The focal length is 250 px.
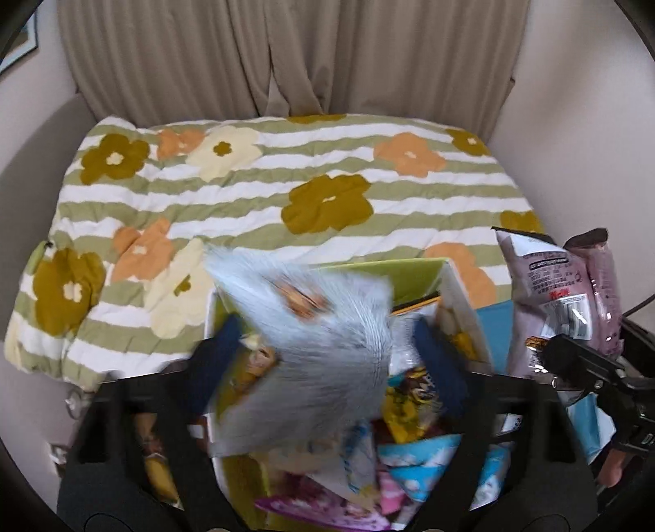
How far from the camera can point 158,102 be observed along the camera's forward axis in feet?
2.60

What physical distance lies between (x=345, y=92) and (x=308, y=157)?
43.7cm

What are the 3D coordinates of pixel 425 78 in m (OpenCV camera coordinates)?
(0.449, -0.808, 0.887)

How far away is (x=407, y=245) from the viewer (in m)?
0.62

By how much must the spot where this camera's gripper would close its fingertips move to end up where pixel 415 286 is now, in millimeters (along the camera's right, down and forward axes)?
(96, 1, 132)

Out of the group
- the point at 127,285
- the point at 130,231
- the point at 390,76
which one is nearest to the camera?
the point at 127,285

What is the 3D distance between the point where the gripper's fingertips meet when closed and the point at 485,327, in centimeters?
31.8

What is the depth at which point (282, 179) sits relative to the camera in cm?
73.3

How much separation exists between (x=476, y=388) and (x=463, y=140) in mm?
1190

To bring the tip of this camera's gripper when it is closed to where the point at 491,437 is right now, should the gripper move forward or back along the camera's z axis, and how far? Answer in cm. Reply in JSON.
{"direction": "back", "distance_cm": 8.9}

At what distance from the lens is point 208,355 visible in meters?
0.08

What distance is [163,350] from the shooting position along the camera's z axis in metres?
0.42

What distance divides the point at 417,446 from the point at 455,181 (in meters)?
0.84

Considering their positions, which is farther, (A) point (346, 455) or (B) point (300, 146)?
(B) point (300, 146)

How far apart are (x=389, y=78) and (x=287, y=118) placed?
0.48 metres

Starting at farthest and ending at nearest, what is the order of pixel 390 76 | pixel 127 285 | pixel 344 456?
pixel 390 76, pixel 127 285, pixel 344 456

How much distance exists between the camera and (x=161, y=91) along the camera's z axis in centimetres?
75.8

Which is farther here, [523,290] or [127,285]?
[127,285]

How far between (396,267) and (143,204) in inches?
29.58

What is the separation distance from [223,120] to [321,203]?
0.71m

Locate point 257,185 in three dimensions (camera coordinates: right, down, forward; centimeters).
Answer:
(-20.8, -20.3, 70.9)

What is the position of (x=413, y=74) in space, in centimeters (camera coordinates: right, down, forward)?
(38.6, -80.6, 86.7)

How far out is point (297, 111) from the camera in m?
0.94

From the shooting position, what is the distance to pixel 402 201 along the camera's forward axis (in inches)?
28.06

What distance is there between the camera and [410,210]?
0.69m

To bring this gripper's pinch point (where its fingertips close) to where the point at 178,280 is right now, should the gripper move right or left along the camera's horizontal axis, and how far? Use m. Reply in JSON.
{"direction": "left", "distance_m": 0.351}

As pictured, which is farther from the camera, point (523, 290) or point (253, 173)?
point (253, 173)
